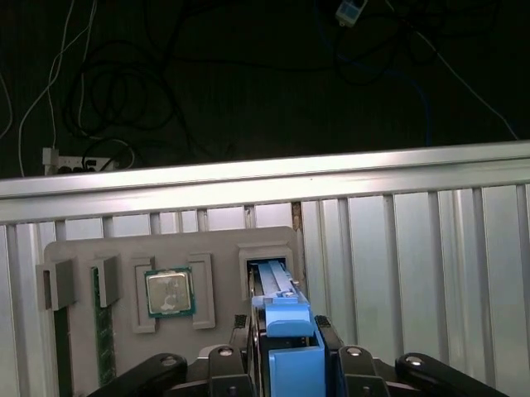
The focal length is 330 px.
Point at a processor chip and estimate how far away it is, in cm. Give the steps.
Pixel: (170, 289)
Edges: (167, 270), (171, 316)
Span in pixels = sqrt((171 - 167)**2 + (316 - 270)**2) = 46 px
Real span ~ 3.6 cm
Distance = focal length * real span / span in pixels = 330 * 3.6 / 46 = 25.8 cm
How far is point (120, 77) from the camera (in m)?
1.093
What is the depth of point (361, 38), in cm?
110.3
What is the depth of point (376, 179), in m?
0.280
